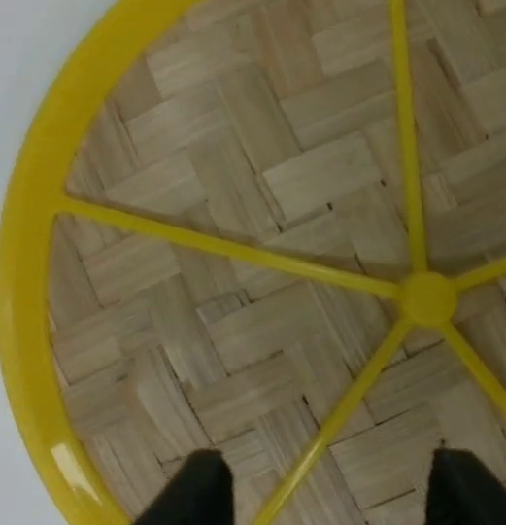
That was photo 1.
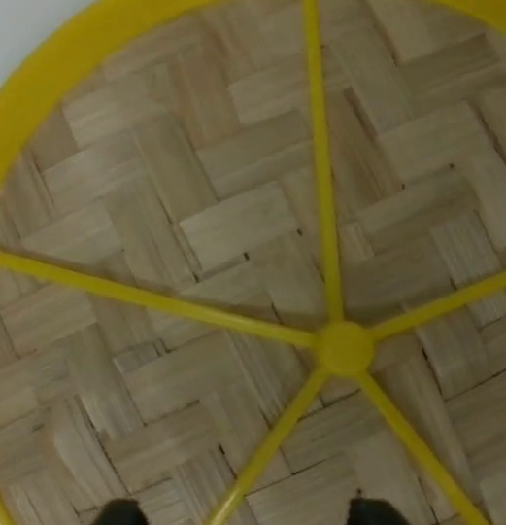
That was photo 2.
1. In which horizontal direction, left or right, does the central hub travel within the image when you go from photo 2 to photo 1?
right
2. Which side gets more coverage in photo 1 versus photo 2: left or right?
left
